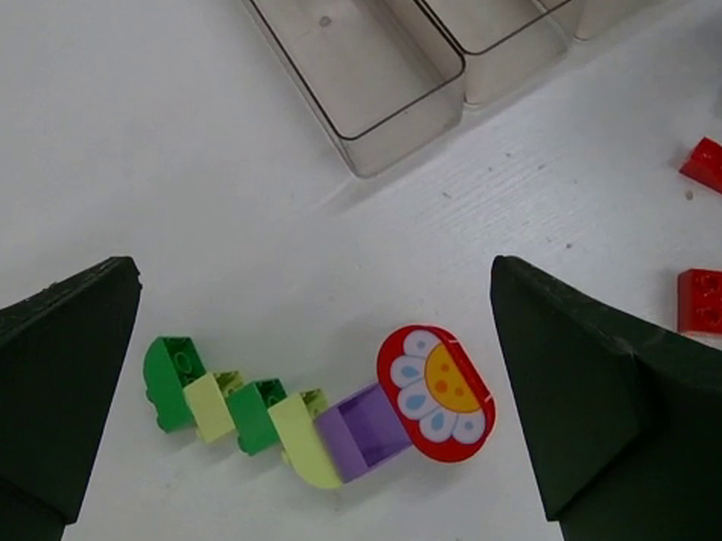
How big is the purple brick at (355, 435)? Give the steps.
True size ≈ 3.4 cm
Edges: (329, 451), (395, 413)
Apparent size = √((395 - 329)² + (451 - 413)²) = 76 px
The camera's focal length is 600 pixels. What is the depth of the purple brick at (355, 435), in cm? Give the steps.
Depth = focal length × true size / apparent size = 600 × 3.4 / 76 = 26.8 cm
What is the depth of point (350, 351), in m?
0.331
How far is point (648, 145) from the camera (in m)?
0.334
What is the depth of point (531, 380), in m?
0.122
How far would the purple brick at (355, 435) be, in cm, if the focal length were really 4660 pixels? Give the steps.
Depth = focal length × true size / apparent size = 4660 × 3.4 / 76 = 208.5 cm
